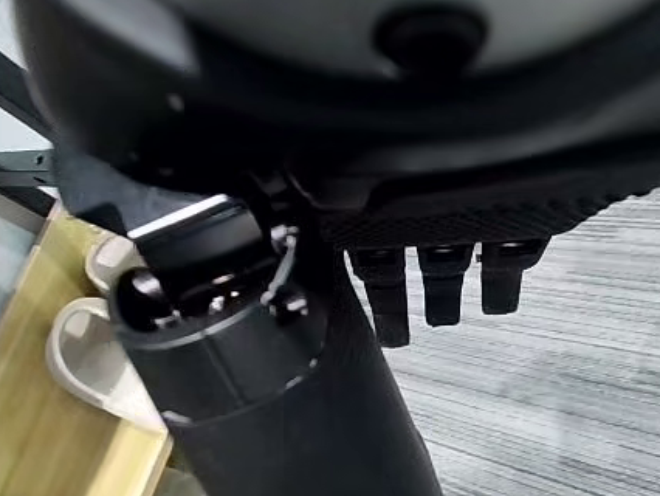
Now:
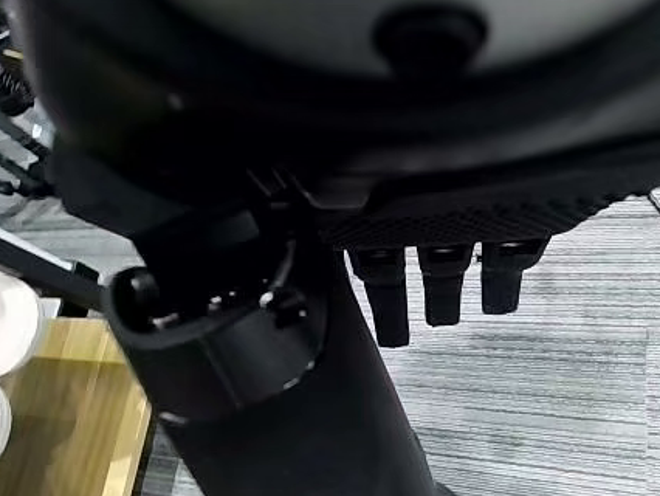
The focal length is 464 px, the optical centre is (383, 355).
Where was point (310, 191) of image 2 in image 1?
on the gripper
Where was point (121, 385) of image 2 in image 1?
hidden
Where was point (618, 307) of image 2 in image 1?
out of view
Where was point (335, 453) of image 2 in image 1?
on the gripper
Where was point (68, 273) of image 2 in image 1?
hidden
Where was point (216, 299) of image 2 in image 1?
on the gripper
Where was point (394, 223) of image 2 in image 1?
on the gripper
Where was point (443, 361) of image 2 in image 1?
[600, 392]
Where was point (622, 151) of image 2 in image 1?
on the gripper
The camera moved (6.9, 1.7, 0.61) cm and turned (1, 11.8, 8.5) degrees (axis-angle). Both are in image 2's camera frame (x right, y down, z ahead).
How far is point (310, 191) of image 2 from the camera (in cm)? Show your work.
Match in image 1: it moves with the camera, so can't triangulate
Depth by eye ≈ 5.4 cm
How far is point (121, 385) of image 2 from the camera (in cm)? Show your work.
Match in image 1: hidden, so can't triangulate
Depth by eye ≈ 60.9 cm
